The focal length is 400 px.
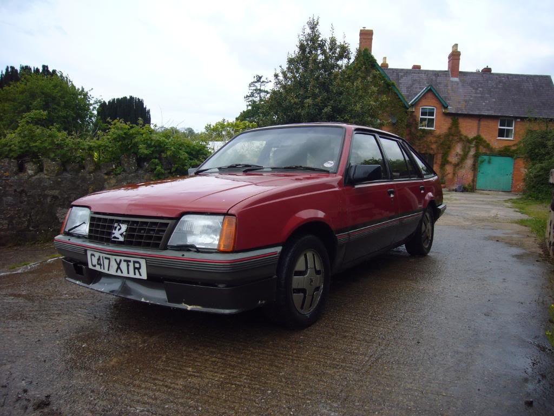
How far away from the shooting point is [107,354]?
8.11ft

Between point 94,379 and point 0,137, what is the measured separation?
5.96 metres

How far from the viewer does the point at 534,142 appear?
58.5ft

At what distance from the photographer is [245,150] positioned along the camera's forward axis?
3.97m

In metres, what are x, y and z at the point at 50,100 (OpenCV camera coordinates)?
(-20.57, -9.76, 36.31)

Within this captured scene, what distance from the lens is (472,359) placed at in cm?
251

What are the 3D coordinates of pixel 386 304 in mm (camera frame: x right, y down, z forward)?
(954, 840, 3498)

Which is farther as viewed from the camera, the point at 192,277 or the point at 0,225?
the point at 0,225

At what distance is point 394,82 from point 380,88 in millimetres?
2252

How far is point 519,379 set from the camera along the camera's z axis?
2268 millimetres

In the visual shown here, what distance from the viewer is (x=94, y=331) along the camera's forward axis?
2820 millimetres

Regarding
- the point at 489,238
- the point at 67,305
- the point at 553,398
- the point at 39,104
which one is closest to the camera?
the point at 553,398

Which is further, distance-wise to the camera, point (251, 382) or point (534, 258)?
point (534, 258)

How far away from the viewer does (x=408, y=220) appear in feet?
14.8

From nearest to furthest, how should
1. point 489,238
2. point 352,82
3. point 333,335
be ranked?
point 333,335
point 489,238
point 352,82

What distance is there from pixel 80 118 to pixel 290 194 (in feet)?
138

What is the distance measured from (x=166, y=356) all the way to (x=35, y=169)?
202 inches

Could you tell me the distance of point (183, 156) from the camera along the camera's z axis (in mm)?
6699

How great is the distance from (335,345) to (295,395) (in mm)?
651

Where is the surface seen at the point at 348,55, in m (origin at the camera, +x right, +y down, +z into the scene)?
(2.74, -5.82, 15.27)

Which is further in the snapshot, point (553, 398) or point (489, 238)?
point (489, 238)

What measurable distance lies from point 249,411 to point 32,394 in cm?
112

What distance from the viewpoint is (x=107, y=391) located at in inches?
81.5
